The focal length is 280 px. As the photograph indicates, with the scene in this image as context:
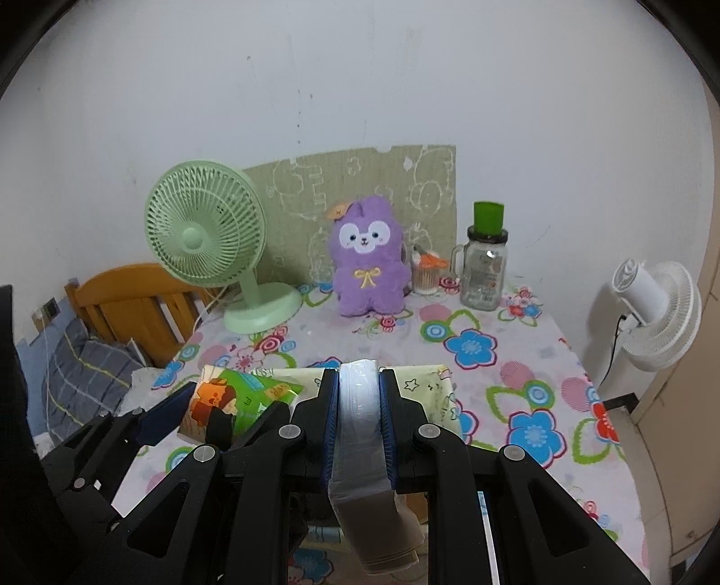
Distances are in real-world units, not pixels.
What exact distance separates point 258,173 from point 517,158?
0.53 m

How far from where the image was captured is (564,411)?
0.26 metres

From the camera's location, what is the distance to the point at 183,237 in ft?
1.12

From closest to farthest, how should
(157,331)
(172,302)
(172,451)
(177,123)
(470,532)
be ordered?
(470,532) < (172,451) < (177,123) < (172,302) < (157,331)

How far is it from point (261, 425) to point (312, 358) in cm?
30.6

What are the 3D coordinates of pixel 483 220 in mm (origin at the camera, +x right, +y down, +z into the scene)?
(199, -139, 392)

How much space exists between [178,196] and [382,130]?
1.224ft

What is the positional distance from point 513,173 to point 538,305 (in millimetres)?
268

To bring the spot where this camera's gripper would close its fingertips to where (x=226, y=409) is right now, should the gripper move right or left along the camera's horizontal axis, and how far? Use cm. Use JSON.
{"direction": "left", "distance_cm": 7.3}

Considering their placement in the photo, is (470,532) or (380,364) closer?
(470,532)

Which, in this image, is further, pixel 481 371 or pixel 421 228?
pixel 421 228

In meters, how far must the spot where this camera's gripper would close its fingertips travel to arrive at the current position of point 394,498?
0.06

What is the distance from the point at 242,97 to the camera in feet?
1.34

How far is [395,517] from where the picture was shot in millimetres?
83

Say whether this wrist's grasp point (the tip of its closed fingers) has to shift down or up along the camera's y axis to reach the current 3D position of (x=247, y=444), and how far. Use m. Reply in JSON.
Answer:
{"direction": "down", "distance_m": 0.020}

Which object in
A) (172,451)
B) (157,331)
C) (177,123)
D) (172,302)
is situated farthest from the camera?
(157,331)

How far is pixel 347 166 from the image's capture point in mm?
489

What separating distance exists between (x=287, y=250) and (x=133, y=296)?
1.901 ft

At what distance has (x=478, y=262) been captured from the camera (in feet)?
1.39

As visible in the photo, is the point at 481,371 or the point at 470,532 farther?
the point at 481,371

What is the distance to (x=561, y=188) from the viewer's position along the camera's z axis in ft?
1.44

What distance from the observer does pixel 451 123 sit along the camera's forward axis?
1.366 ft

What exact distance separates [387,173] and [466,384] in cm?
40.0

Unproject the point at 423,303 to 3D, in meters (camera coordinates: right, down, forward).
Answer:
(0.120, -0.008, 0.503)

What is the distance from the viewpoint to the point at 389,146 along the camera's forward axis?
0.46m

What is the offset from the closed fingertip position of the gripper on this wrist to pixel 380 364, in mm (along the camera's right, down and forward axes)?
(32, 43, 262)

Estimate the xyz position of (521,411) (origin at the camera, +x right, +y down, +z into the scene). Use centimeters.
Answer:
(19.9, 12.5, 27.9)
